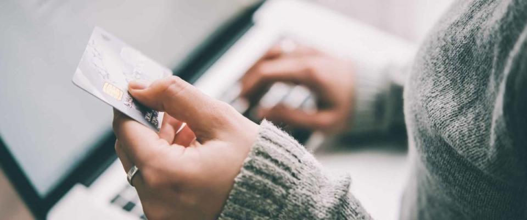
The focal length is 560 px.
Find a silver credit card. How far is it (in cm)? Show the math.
Position in the image: (117, 74)
Edges: (88, 42), (161, 121)
Size in pixels = √((161 − 88)² + (121 − 42)²) = 108 px
Physical size ≈ 7.6 cm
Distance from the camera = focal length × physical size / size in pixels = 560 × 7.6 / 108 = 39.4 cm
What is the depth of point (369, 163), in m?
0.554
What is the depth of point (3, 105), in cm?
39.5
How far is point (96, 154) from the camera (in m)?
0.482
